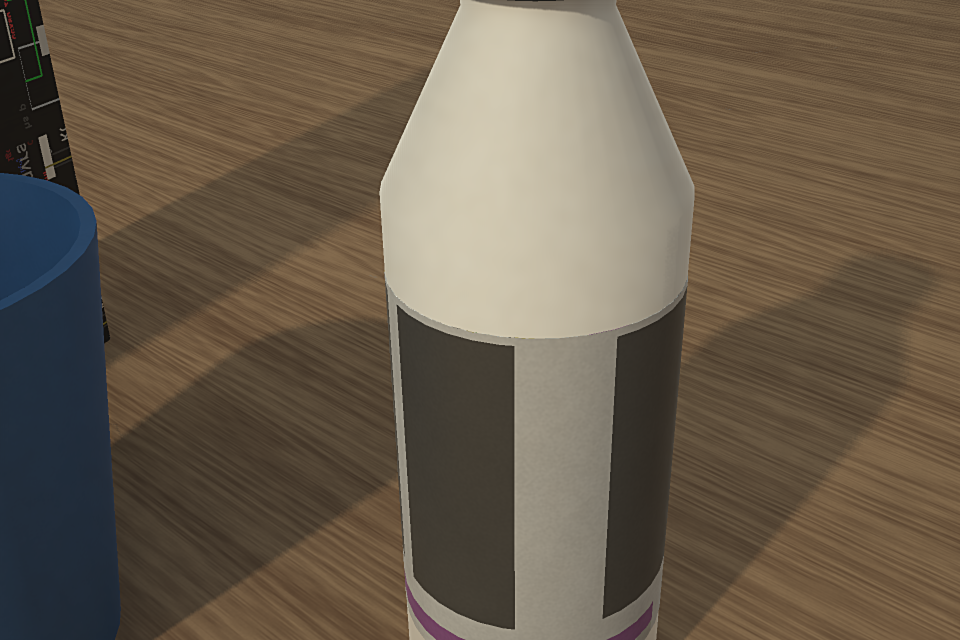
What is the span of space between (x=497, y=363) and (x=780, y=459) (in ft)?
0.503

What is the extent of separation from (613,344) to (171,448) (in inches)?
7.05

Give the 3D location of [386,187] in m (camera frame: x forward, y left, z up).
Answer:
(0.190, 0.016, 0.023)

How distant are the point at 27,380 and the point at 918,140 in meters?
0.462

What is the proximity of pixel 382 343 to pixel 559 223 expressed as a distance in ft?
0.669

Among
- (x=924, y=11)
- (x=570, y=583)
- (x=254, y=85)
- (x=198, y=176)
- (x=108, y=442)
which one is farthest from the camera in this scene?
(x=924, y=11)

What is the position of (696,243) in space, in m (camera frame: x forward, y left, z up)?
(0.433, -0.087, 0.031)

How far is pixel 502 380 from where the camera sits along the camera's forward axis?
184mm

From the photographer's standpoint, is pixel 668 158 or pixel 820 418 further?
pixel 820 418

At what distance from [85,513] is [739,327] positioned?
0.232 meters

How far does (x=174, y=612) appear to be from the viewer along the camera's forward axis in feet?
0.848

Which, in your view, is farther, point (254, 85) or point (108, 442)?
point (254, 85)

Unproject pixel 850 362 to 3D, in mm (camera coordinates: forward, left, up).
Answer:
(352, -121, -14)

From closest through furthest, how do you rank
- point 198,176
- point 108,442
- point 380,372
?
1. point 108,442
2. point 380,372
3. point 198,176

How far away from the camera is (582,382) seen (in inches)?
7.24

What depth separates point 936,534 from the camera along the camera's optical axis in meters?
0.278

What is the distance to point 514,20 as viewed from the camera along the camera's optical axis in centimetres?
16.9

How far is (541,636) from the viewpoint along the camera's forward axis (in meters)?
0.212

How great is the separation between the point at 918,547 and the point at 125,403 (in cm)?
23.4

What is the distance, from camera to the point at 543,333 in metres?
0.178

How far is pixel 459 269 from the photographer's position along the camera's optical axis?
0.177m

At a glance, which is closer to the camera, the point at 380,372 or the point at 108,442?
the point at 108,442

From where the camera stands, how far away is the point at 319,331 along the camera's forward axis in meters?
0.376
